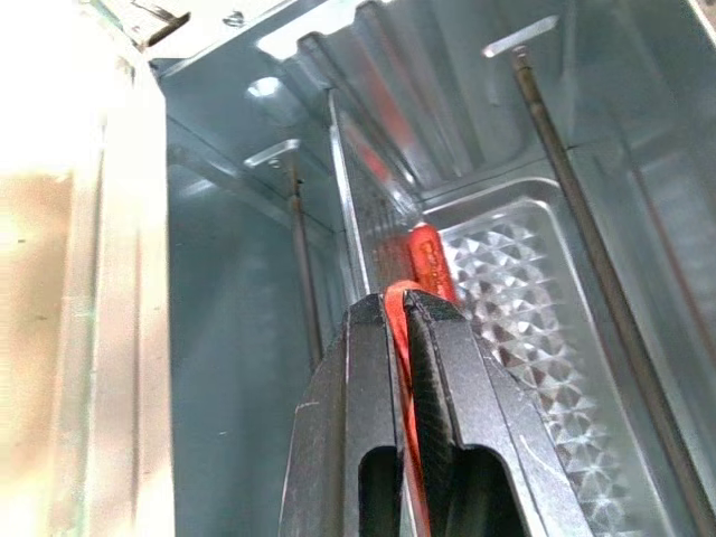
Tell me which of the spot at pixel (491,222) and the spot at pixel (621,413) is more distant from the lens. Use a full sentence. As for the spot at pixel (491,222) and the spot at pixel (621,413), the farther away is the spot at pixel (491,222).
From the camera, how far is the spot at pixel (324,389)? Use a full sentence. The depth of the spot at pixel (324,389) is 6.9 centimeters.
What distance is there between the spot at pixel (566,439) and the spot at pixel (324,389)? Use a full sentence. The distance from the spot at pixel (566,439) to the spot at pixel (324,389) is 26.2 centimeters.
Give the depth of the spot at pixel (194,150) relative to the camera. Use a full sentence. By my estimate, the spot at pixel (194,150) is 22.6 centimeters from the camera.
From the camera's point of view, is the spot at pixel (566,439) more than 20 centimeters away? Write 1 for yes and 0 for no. 1
